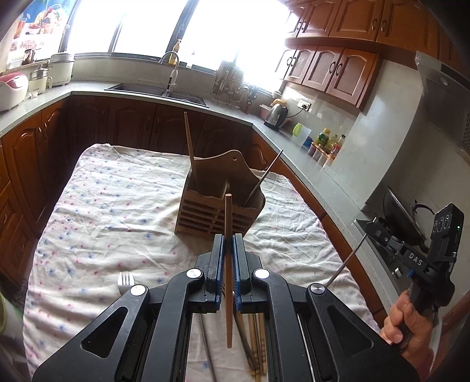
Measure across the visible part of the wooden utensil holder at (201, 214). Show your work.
Physical size ≈ 14.8 cm
Opposite edges: (183, 188), (265, 201)
Size in the image = √((265 − 183)² + (201 − 188)²) = 83 px
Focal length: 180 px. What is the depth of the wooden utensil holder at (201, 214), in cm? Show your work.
Depth = focal length × physical size ÷ size in the image = 180 × 14.8 ÷ 83 = 32.1 cm
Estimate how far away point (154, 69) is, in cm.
131.3
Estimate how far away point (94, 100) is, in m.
0.886
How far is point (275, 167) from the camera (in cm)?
100.8
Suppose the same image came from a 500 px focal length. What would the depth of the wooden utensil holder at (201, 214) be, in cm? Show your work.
Depth = focal length × physical size ÷ size in the image = 500 × 14.8 ÷ 83 = 89.2 cm
